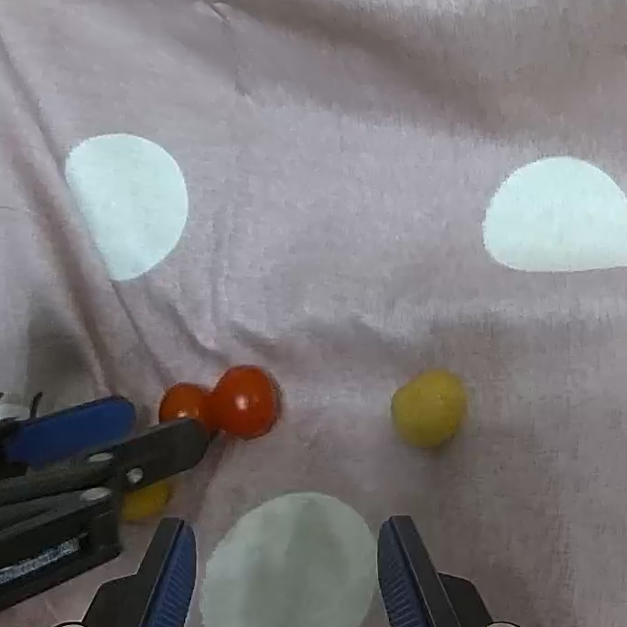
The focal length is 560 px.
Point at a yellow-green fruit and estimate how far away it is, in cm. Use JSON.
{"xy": [428, 408], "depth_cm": 18.9}
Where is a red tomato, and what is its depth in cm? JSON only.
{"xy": [245, 396], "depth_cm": 23.0}
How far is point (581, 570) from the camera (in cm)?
14.7
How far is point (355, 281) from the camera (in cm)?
22.0
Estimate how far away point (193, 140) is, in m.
0.242
